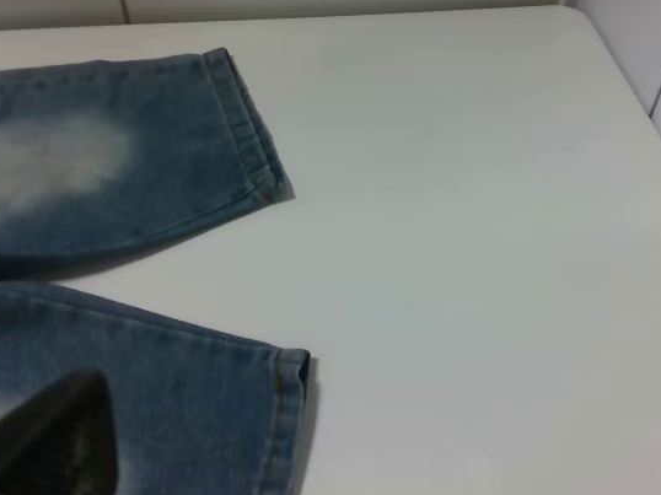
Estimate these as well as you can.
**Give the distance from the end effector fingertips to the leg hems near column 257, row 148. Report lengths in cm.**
It's 43.7 cm.

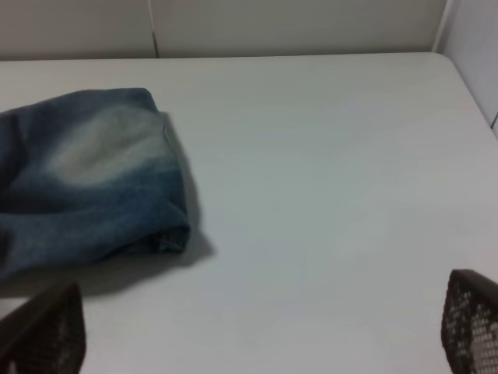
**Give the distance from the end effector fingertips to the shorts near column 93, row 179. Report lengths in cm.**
It's 37.9 cm.

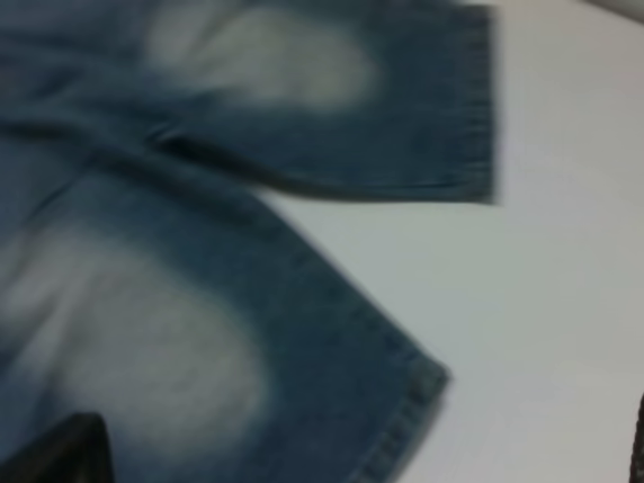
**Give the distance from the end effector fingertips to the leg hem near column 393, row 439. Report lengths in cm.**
It's 27.8 cm.

